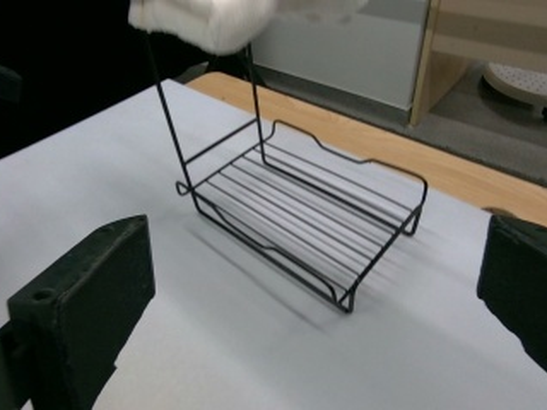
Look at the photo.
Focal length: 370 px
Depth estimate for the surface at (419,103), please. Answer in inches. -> 58.7 inches.
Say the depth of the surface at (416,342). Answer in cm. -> 28.1 centimetres.
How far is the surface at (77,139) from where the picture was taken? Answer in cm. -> 54.0 centimetres.
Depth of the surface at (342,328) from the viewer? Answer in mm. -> 295 millimetres.
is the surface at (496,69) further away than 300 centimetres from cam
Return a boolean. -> False
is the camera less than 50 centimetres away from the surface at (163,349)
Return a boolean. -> True
